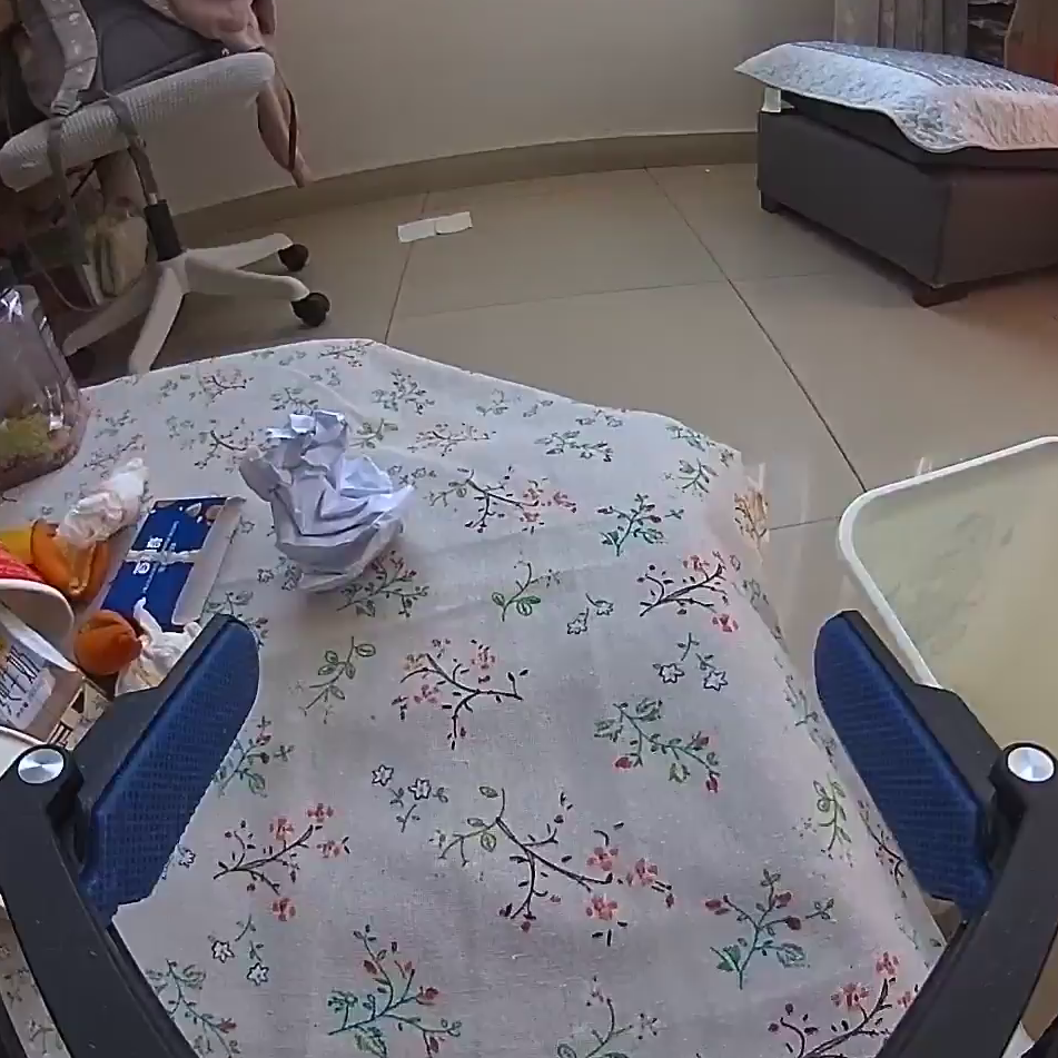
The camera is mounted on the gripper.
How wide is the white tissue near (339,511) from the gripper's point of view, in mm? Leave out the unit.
72
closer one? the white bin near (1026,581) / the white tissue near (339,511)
white tissue
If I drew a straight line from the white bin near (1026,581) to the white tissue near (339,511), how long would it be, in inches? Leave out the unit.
18.2
